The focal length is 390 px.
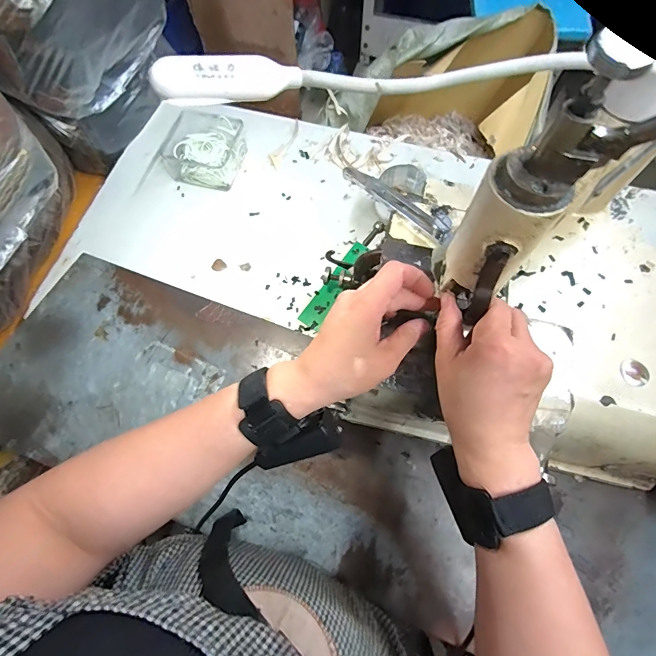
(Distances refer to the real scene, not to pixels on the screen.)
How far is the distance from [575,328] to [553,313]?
2.2 cm

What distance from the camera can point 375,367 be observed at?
282 mm

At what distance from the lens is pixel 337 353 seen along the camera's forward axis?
27.5cm

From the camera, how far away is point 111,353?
48.9cm

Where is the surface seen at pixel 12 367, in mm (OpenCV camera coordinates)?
(-390, 49, 477)

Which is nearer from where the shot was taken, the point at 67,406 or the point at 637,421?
the point at 637,421

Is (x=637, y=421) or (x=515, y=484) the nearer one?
(x=515, y=484)

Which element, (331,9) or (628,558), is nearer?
(628,558)

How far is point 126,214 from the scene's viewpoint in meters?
0.581

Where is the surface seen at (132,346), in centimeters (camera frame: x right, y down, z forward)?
(-25.0, 2.4, 49.2)

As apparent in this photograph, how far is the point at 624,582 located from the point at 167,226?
69.9 centimetres

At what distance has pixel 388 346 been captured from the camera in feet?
0.959

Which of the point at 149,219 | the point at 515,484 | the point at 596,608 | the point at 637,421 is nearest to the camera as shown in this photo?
the point at 515,484

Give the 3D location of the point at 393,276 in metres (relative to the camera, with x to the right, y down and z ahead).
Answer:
(0.050, -0.039, 0.291)

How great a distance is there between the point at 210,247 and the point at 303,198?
15.9 centimetres

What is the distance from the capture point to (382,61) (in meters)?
0.872

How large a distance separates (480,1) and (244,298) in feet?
4.185

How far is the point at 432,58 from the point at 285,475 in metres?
0.999

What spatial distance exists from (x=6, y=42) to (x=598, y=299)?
26.00 inches

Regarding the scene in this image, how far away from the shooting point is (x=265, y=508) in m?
0.430

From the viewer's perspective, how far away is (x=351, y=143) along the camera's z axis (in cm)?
62.7

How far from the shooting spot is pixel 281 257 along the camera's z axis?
1.806 feet

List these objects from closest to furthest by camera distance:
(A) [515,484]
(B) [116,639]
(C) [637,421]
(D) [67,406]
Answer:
(B) [116,639], (A) [515,484], (C) [637,421], (D) [67,406]
